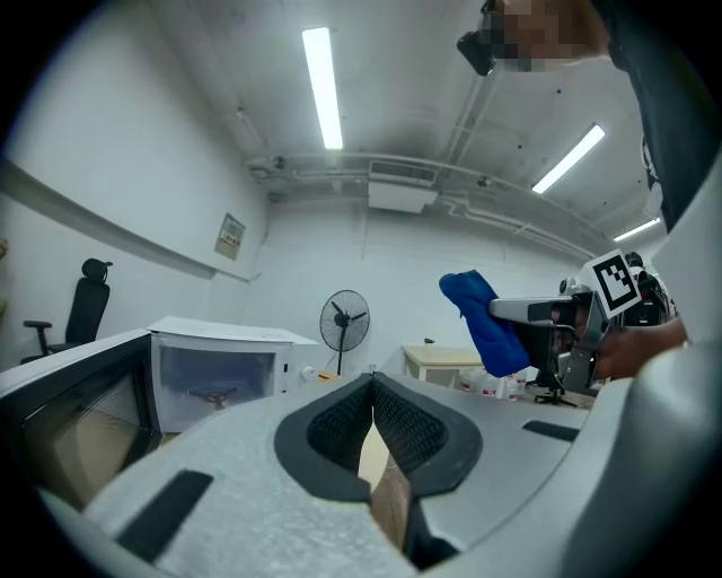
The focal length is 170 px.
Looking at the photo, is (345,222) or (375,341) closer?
(375,341)

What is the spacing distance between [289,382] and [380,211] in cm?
288.2

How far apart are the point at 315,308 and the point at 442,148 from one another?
2.95 m

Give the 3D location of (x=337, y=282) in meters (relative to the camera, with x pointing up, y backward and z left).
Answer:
(0.098, -2.543, 0.436)

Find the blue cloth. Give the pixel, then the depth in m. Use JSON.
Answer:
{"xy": [482, 321], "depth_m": 0.196}

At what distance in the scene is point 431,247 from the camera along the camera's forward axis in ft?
8.73

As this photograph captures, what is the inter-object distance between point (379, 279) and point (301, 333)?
141.2 cm

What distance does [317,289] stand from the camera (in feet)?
8.26

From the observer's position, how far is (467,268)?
2605mm

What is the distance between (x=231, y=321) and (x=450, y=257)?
142.19 inches

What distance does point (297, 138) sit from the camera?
174.4 centimetres

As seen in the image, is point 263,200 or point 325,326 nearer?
point 325,326

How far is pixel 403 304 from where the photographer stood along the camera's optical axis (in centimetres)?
248.8

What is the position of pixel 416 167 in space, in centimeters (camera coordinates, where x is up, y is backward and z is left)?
(159.3, -191.5, -65.2)

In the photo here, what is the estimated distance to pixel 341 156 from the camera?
2093 millimetres

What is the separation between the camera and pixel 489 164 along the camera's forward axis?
204.7cm

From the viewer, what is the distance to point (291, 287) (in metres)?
2.52

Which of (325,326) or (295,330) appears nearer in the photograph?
(325,326)
